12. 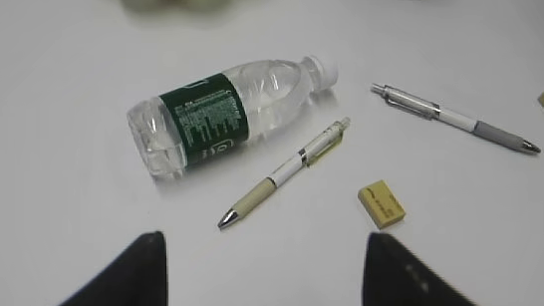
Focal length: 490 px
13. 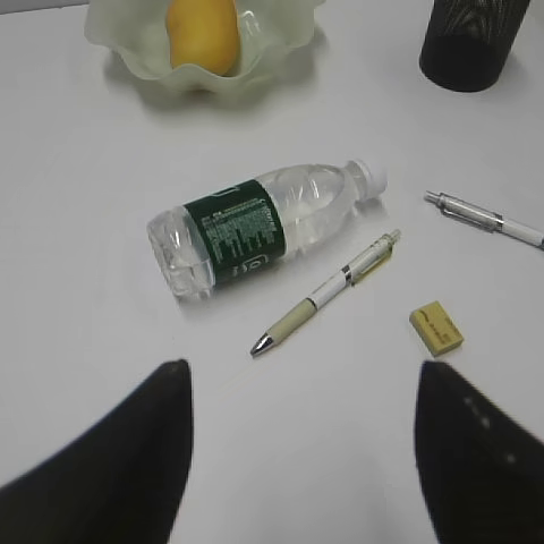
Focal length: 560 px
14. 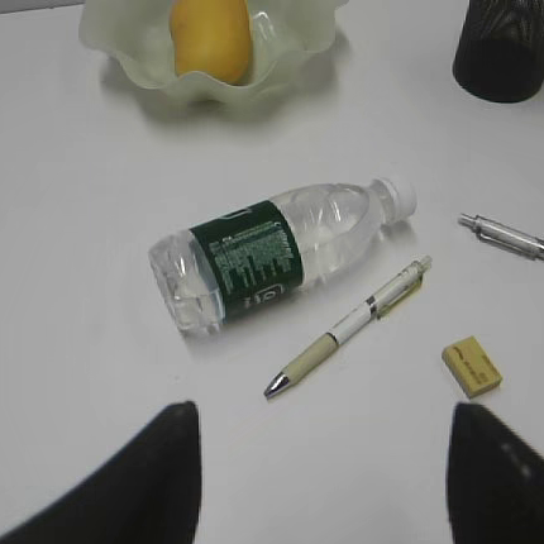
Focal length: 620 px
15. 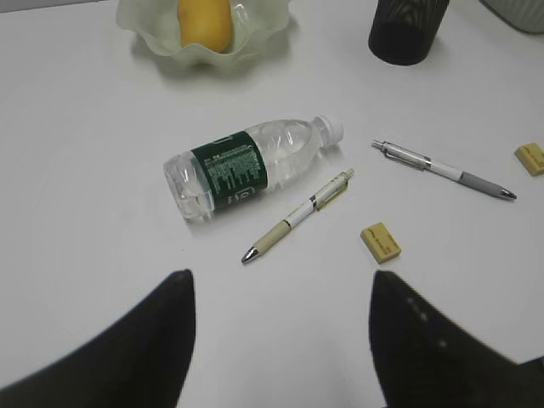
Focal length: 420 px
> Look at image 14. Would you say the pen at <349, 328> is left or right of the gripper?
right
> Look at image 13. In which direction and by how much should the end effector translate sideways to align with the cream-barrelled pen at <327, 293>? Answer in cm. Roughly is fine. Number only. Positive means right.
2
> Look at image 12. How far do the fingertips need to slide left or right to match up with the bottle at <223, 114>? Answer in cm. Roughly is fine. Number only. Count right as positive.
-3
